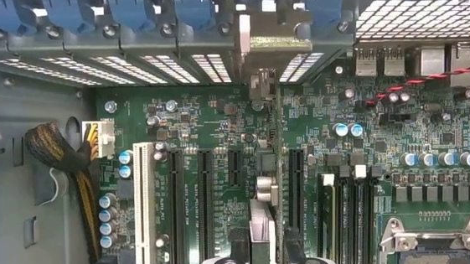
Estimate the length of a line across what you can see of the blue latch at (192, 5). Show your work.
Actual size ≈ 1.2 cm
Opposite edges: (174, 8), (212, 2)
Apparent size = √((212 − 174)² + (8 − 2)²) = 38 px
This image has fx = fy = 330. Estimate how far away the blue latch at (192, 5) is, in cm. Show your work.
Distance = focal length × actual size / apparent size = 330 × 1.2 / 38 = 10.4 cm
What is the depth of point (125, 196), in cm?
22.2
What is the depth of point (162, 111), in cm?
22.4
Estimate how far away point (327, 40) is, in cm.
11.5
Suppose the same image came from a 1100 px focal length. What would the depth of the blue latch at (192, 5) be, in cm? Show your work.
Distance = focal length × actual size / apparent size = 1100 × 1.2 / 38 = 34.7 cm
